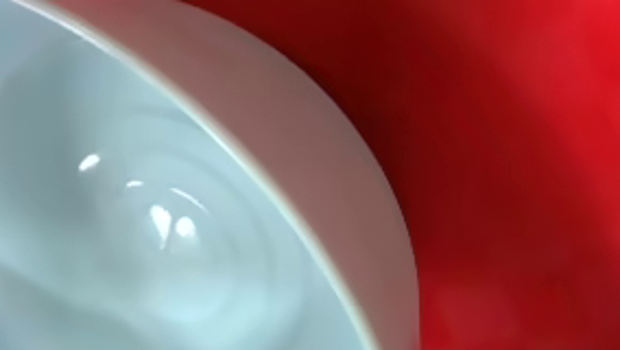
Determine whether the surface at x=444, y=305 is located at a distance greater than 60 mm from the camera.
yep
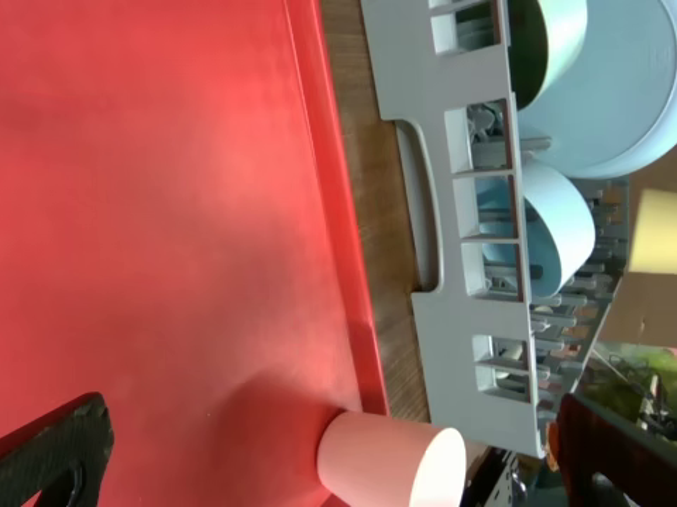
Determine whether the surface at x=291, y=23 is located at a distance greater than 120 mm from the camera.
yep
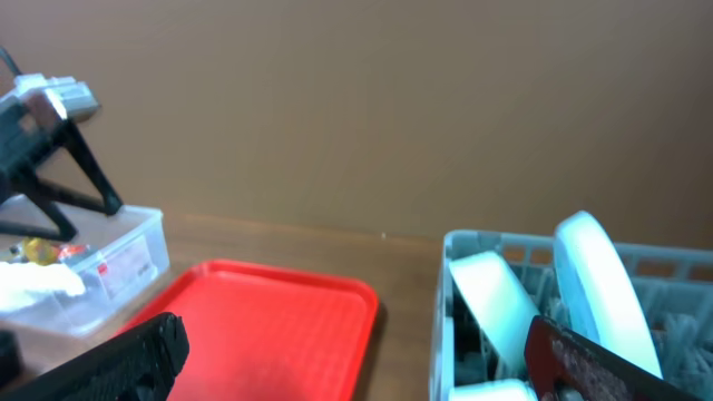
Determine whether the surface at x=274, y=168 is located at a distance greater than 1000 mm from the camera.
nope
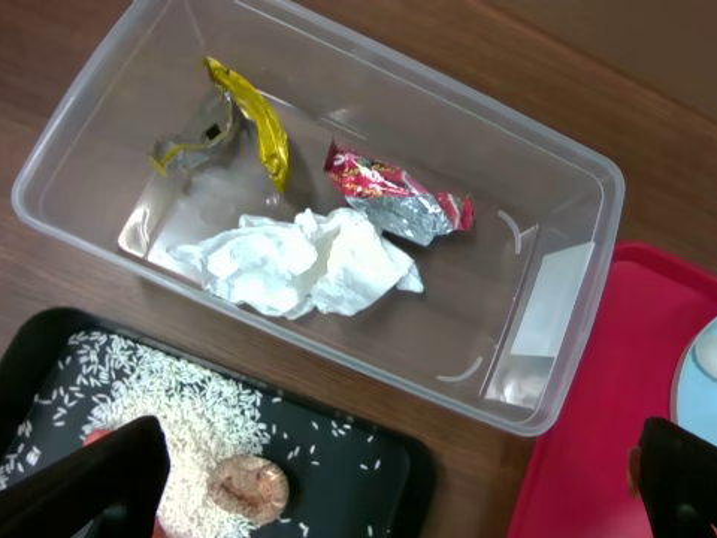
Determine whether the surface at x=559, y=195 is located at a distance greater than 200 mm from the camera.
yep
